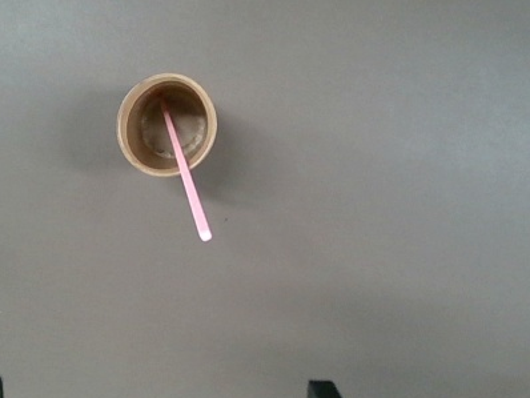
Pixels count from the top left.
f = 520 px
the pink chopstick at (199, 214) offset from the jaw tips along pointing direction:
214 mm
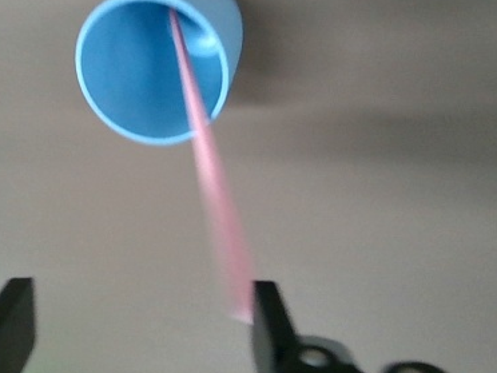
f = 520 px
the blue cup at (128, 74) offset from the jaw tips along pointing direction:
158 mm
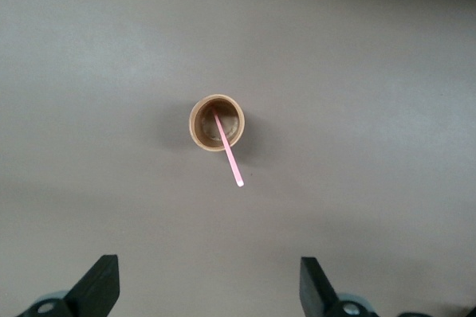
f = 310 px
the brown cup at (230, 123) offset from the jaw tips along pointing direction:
411 mm
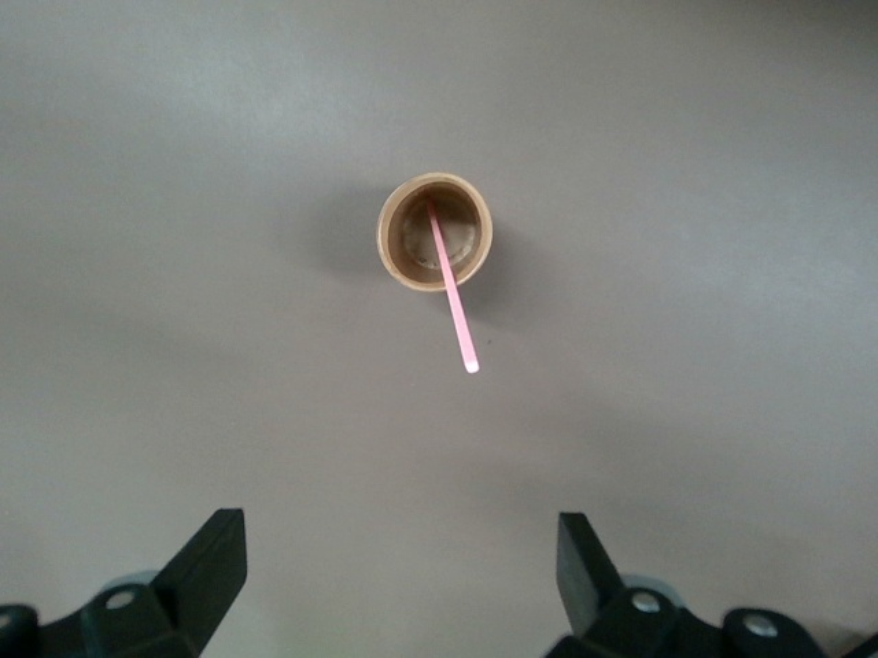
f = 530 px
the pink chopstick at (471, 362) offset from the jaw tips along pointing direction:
163 mm
